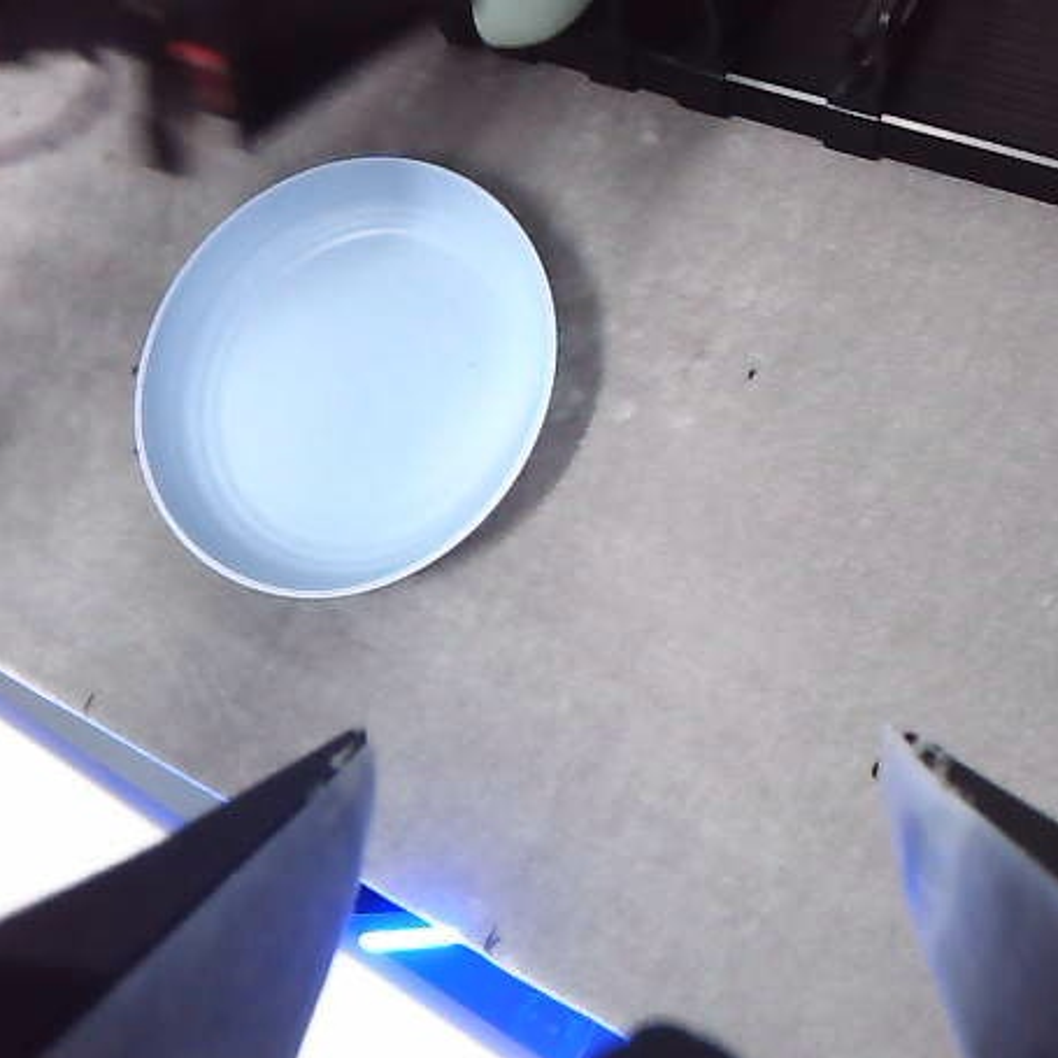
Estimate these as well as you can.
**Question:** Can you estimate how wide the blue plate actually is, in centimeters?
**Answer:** 20.0

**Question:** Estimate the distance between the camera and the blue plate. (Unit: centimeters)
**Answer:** 47.7

